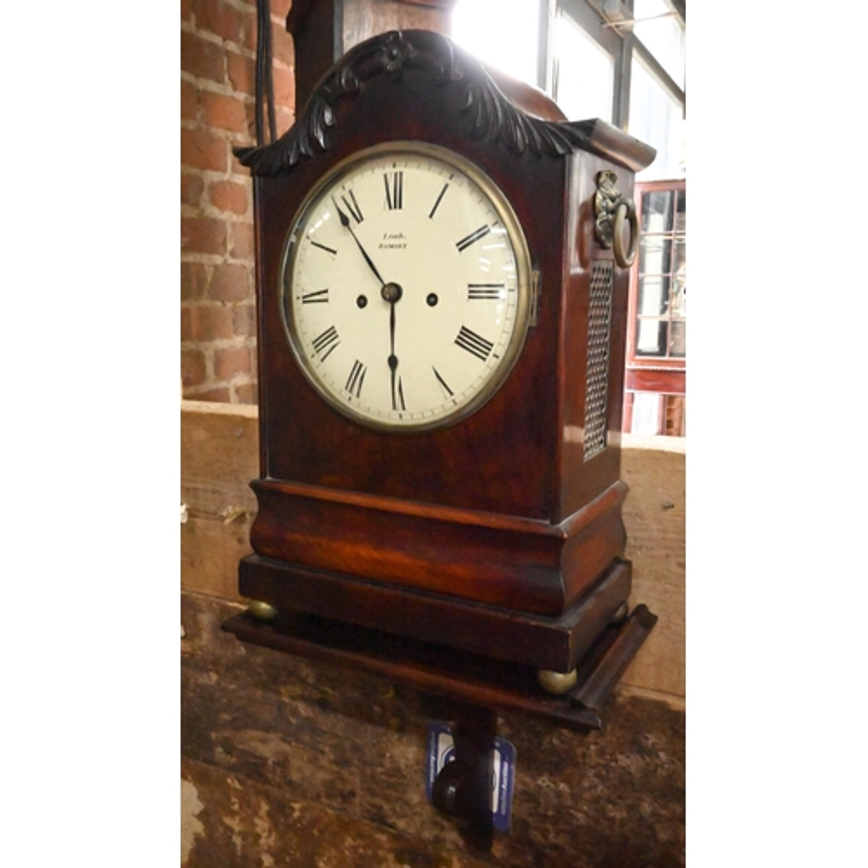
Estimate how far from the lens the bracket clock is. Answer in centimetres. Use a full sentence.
Measured from the camera, the bracket clock is 86.1 centimeters away.

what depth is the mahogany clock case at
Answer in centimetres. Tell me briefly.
The mahogany clock case sits 84.4 centimeters from the camera.

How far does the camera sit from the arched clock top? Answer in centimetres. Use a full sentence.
In this image, the depth of the arched clock top is roughly 83.0 centimeters.

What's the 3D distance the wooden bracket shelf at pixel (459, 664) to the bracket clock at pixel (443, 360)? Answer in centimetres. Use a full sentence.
From the wooden bracket shelf at pixel (459, 664) to the bracket clock at pixel (443, 360) it is 23.7 centimeters.

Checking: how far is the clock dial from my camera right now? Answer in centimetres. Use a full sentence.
The distance from the camera to the clock dial is 86.6 centimeters.

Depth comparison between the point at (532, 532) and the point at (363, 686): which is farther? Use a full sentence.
Of the point at (532, 532) and the point at (363, 686), the more remote from the camera is the point at (363, 686).

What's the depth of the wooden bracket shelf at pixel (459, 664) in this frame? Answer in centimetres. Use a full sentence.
The depth at the wooden bracket shelf at pixel (459, 664) is 90.5 centimeters.

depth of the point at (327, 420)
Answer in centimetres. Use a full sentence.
The point at (327, 420) lies at roughly 92.7 centimeters from the camera.

